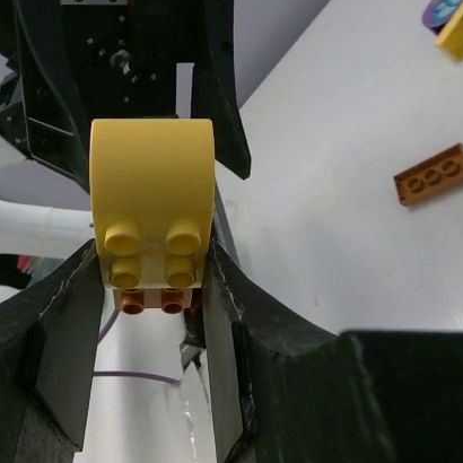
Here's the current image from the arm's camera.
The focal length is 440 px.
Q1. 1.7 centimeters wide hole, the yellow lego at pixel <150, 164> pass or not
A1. no

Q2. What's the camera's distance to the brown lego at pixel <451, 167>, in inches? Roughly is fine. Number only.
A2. 15

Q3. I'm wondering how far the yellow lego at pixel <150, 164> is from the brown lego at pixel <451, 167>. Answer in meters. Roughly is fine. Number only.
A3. 0.36

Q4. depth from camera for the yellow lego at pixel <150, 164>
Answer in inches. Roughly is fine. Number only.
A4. 4

